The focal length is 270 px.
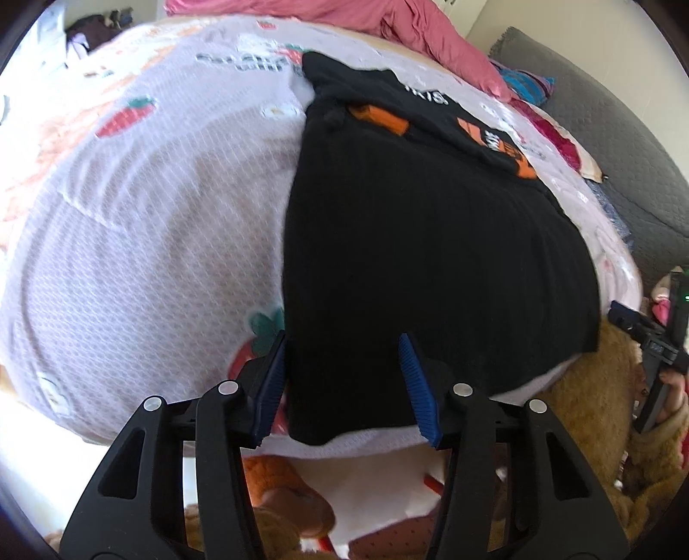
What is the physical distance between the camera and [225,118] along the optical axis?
0.16 metres

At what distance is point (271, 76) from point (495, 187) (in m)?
0.29

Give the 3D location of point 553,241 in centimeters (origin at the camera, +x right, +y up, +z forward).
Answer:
(24.4, 3.8, 23.6)

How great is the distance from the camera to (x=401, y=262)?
13.6 centimetres

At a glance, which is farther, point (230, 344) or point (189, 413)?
point (230, 344)

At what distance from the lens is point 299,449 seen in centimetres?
11.1

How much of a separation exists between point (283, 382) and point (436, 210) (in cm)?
13.7

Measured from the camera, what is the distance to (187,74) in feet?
0.66

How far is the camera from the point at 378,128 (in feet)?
0.73

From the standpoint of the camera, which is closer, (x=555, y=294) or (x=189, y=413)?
(x=189, y=413)

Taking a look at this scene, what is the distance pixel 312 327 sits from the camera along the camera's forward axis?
10.9cm

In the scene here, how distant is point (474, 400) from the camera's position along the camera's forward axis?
0.07 metres

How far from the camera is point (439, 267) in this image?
14.7 centimetres

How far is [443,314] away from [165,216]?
0.508 ft

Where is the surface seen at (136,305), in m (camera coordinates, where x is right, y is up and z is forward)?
(-0.091, -0.014, 0.089)

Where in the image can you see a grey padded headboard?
[625, 151]

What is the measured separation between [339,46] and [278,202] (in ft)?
1.73

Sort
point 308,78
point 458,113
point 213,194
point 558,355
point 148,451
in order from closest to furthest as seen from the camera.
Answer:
1. point 148,451
2. point 213,194
3. point 558,355
4. point 308,78
5. point 458,113
